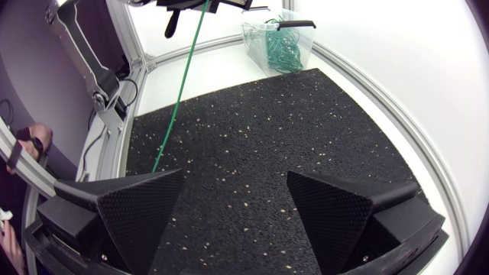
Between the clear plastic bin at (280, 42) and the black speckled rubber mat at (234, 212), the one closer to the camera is the black speckled rubber mat.
